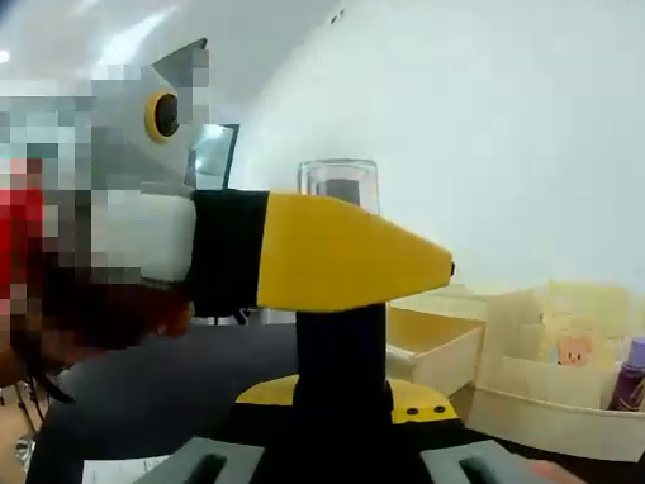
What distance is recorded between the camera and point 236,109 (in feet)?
7.646

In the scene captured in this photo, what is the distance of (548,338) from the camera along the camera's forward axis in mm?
212

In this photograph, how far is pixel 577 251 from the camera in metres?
0.303

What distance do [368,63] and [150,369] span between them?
1115 millimetres

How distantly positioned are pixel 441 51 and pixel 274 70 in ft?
5.389

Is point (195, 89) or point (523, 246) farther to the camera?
point (195, 89)

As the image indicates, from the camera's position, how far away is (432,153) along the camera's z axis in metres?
0.603

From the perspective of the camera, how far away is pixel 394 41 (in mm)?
743

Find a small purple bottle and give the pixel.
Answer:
(635, 378)

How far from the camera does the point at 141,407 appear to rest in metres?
0.199

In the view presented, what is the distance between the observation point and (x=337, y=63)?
3.417 ft

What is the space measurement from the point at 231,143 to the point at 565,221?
2.643 metres

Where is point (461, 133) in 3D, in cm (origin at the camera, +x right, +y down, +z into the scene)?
(32.1, -26.2, 53.2)

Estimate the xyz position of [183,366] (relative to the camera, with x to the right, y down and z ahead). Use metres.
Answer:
(-0.218, 0.185, 0.336)

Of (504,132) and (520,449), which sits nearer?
(520,449)

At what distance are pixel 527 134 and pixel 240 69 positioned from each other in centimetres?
211.3

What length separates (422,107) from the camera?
0.636m

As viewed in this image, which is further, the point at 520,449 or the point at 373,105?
the point at 373,105
